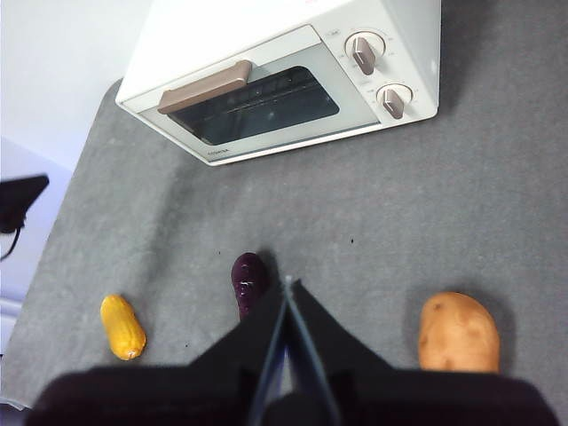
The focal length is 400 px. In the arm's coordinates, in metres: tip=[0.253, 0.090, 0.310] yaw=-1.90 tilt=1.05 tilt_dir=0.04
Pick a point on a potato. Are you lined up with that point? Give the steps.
Potato: pixel (458, 341)
Going straight down, the gripper lands at: (471, 403)
Gap right in the picture: about 0.010 m (as if seen from straight overhead; perspective puts the point's pixel left of the landing spot)
Gap up in the picture: about 0.039 m
Picture right, in the arm's axes = (cos(yaw), sin(yaw)) = (cos(-1.90), sin(-1.90)) = (-0.323, -0.946)
Picture up, in the arm's axes = (-sin(yaw), cos(yaw)) = (0.946, -0.323)
Move = gap right * picture right + gap up * picture up = 0.010 * (-0.323, -0.946) + 0.039 * (0.946, -0.323) = (0.034, -0.022) m
Goal = tip + move = (0.253, 0.090) + (0.034, -0.022) = (0.287, 0.068) m
Length of the move = sqrt(0.034^2 + (-0.022)^2) = 0.040 m
Lined up (within 0.02 m)? 0.040 >= 0.02, so no
